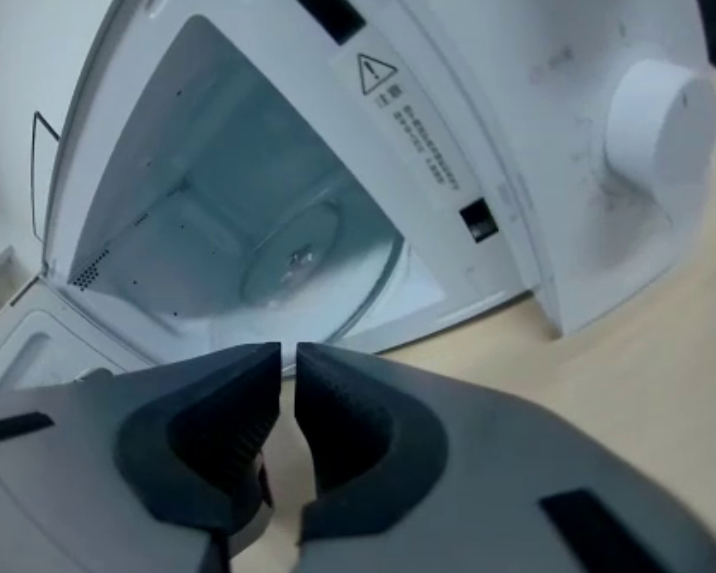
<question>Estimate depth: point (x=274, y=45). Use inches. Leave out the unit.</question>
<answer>2.2</answer>
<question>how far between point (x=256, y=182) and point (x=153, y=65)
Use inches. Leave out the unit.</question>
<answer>12.1</answer>
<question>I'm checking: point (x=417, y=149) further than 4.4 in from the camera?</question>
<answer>No</answer>
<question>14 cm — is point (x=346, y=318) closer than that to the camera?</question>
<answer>No</answer>
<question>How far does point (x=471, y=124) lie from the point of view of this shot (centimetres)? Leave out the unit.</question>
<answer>7.5</answer>
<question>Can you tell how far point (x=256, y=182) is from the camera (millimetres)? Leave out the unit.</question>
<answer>342</answer>
